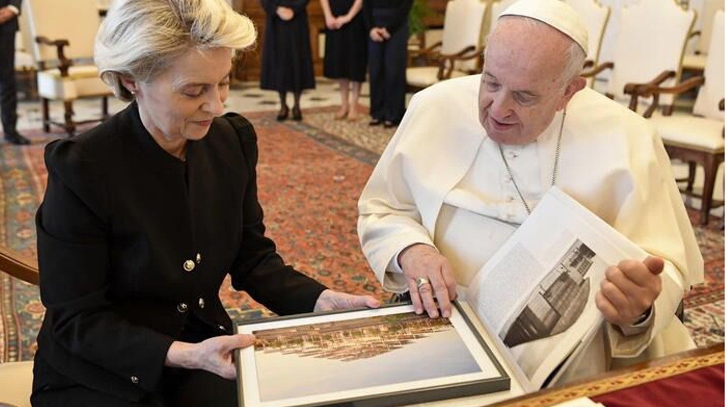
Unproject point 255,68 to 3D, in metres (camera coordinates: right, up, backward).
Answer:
(-1.62, 2.02, -11.28)

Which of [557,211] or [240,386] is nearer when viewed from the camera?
[240,386]

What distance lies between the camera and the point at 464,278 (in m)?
2.11

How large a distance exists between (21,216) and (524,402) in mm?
4509

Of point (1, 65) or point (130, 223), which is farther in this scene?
point (1, 65)

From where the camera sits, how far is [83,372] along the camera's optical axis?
168cm

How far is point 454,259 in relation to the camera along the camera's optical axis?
2125mm

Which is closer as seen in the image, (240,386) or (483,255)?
(240,386)

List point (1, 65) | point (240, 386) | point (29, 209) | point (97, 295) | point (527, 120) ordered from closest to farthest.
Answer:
point (240, 386) < point (97, 295) < point (527, 120) < point (29, 209) < point (1, 65)

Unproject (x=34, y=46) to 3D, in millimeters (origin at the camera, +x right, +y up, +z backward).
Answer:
(-3401, 1621, -7789)

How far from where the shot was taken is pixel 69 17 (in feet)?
25.0

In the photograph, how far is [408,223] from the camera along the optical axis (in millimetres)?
2180

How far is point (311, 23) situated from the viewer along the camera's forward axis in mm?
11375

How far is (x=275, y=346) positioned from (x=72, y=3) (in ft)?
23.4

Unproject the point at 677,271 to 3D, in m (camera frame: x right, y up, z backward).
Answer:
(0.78, -0.17, -1.89)

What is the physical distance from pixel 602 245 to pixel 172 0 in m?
1.05

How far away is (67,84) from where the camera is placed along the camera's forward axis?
7.05m

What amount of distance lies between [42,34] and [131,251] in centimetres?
663

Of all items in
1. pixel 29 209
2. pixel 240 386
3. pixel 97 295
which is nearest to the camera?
pixel 240 386

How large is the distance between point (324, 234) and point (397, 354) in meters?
3.33

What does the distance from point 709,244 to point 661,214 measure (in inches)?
116

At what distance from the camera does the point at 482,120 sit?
2.00m

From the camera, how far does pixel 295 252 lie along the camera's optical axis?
4469 mm
